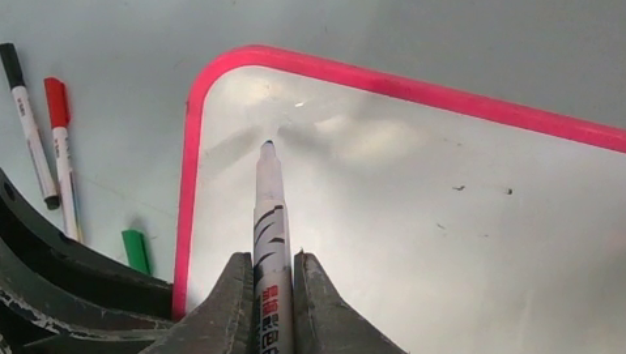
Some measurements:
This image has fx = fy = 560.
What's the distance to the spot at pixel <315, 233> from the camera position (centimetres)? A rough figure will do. 21 centimetres
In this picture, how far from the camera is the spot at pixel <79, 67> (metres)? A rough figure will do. 0.43 metres
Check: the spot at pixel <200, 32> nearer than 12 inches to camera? nope
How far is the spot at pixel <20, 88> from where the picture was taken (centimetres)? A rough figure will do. 41 centimetres
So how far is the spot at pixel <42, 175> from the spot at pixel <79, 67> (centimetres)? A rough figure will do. 9 centimetres
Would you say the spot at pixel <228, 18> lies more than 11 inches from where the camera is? yep
